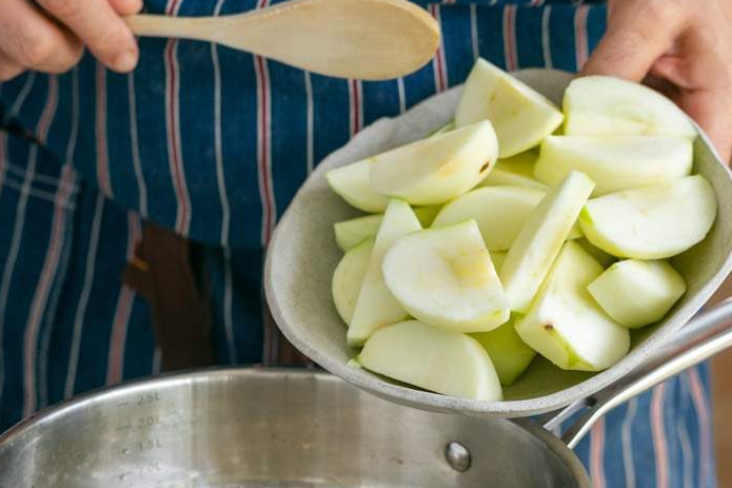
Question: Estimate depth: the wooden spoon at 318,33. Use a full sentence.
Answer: Relative to the camera, the wooden spoon at 318,33 sits at a depth of 1096mm.

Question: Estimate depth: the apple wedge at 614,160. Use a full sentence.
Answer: Relative to the camera, the apple wedge at 614,160 sits at a depth of 1052mm.

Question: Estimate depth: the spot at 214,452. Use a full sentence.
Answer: Relative to the camera, the spot at 214,452 sits at a depth of 1125mm.

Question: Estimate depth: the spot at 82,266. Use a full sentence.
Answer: Relative to the camera, the spot at 82,266 sits at a depth of 1322mm.

